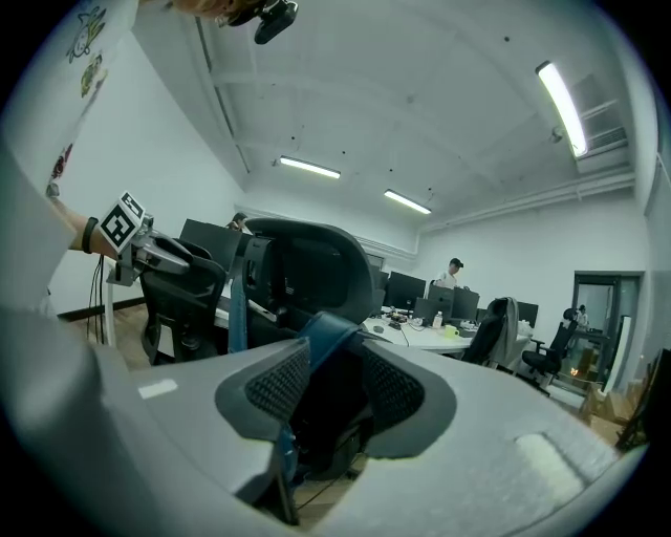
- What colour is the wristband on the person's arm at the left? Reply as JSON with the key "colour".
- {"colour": "black"}
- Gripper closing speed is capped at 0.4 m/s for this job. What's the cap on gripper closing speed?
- 0.4 m/s
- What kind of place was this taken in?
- An indoor office or lab workspace
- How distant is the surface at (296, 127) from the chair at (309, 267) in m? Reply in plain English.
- approx 3.15 m
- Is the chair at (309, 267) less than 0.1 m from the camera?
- no
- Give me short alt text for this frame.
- Fisheye gripper view of an office
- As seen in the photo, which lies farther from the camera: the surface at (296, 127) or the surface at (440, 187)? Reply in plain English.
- The surface at (440, 187) is deeper.
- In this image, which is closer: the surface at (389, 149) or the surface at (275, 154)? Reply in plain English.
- the surface at (389, 149)
